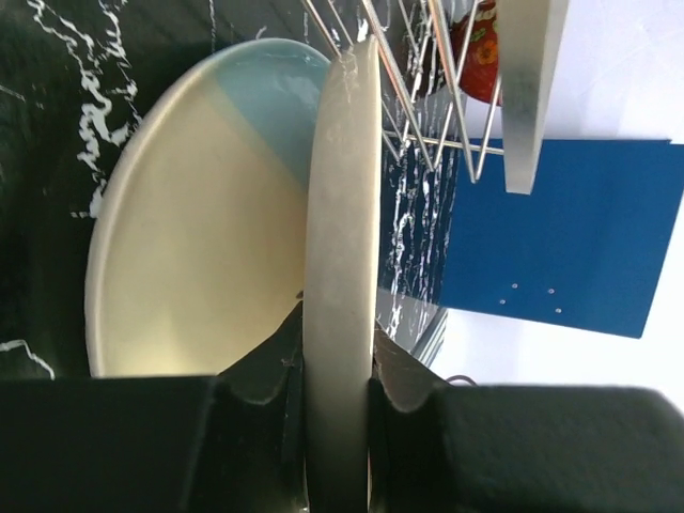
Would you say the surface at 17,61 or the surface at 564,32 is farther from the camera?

surface at 564,32

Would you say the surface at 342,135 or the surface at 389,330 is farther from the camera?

surface at 389,330

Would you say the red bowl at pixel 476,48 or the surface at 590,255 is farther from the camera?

surface at 590,255

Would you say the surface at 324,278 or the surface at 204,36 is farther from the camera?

surface at 204,36

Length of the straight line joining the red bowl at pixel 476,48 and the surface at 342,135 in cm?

41.5

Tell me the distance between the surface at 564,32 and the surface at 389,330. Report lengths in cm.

50.8

